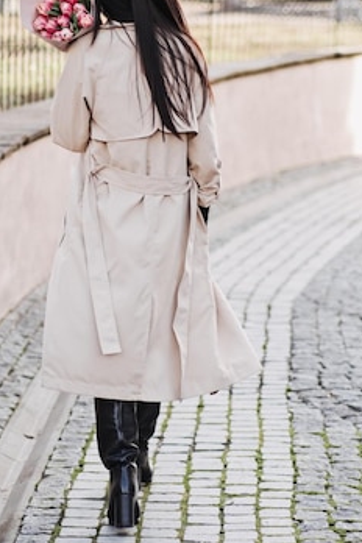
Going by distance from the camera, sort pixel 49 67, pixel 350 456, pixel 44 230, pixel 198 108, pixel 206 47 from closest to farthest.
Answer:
pixel 198 108 → pixel 350 456 → pixel 44 230 → pixel 49 67 → pixel 206 47

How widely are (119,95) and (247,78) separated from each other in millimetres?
10328

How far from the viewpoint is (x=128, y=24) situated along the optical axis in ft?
18.9

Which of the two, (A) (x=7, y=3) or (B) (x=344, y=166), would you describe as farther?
(B) (x=344, y=166)

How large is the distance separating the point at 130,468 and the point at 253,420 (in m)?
1.58

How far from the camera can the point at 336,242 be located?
1238 cm

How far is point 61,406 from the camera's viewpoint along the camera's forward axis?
7866 millimetres

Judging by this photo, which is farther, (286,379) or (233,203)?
(233,203)

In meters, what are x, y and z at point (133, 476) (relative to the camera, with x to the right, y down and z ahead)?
(-0.15, 0.67, 5.97)

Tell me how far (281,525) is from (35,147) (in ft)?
15.6

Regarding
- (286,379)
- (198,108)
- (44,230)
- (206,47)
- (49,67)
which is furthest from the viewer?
(206,47)

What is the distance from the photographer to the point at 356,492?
20.9ft

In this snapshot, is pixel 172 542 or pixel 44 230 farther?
pixel 44 230

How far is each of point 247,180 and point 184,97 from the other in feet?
34.1

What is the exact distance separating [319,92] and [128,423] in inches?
476

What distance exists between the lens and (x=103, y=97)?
577 centimetres

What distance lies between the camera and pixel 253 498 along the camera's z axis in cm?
633

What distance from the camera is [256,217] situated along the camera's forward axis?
13.6 m

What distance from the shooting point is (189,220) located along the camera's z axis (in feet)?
19.5

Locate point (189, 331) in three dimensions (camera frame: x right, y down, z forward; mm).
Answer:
(28, 196, 5972)

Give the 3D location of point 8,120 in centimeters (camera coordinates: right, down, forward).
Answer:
(-103, -90, 1088)

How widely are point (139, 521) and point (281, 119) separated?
36.9ft

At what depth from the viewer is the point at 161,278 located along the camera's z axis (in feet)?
19.4
